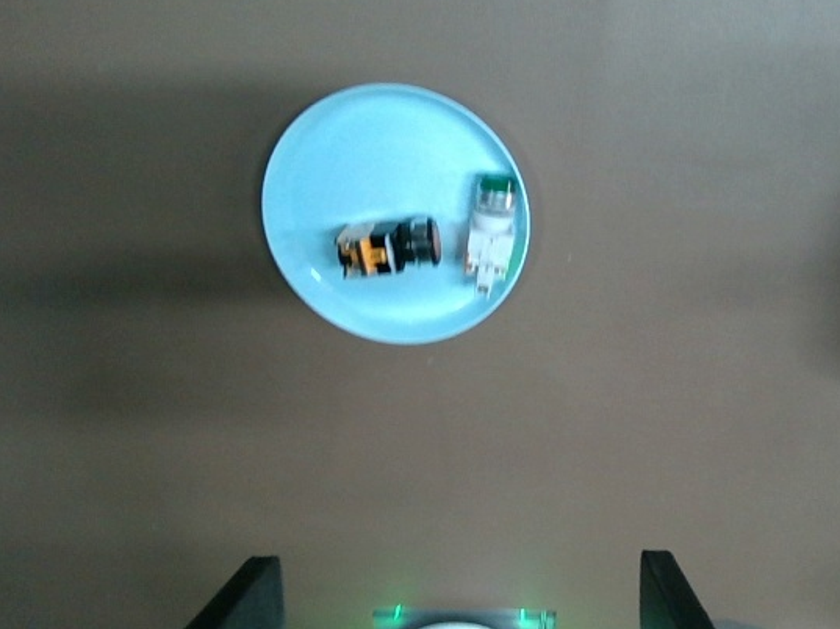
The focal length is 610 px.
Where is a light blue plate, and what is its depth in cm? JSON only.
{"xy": [379, 150], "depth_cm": 40.9}
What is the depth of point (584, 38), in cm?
37.7
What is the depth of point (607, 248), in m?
0.45
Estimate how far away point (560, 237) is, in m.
0.44
